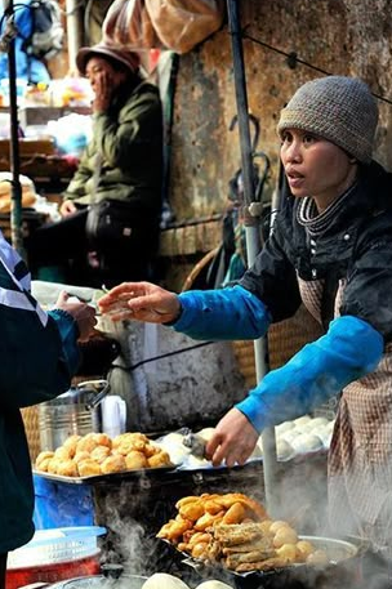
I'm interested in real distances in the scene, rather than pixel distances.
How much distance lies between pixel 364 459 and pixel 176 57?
212 inches

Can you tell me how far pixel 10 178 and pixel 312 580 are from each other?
599 cm

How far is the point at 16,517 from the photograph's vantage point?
319cm

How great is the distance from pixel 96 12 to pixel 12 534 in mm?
9903

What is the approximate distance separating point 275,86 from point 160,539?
380cm

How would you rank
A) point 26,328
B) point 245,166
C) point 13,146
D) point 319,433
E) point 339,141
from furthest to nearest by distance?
point 13,146 > point 319,433 > point 245,166 > point 339,141 > point 26,328

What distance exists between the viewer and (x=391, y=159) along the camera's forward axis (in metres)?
6.21

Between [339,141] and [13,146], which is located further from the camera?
[13,146]

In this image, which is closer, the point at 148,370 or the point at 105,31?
the point at 148,370

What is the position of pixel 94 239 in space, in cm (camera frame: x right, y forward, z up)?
(-86, 912, 47)

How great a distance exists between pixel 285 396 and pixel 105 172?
243 inches

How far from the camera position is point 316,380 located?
3.57 m

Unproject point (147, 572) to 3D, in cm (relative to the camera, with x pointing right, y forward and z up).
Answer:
(-21, 458, -121)

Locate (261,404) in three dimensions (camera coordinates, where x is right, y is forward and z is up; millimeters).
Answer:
(217, 3531, -365)

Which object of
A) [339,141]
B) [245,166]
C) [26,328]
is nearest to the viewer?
[26,328]

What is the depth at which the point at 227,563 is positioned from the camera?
13.4 feet

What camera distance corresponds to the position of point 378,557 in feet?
13.8

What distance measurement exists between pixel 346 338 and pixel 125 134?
5.78 metres

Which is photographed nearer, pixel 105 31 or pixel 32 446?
pixel 32 446

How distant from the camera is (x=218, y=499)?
4.79m

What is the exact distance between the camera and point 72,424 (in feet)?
23.0

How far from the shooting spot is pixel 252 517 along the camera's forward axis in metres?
4.66

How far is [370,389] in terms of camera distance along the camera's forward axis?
4159mm
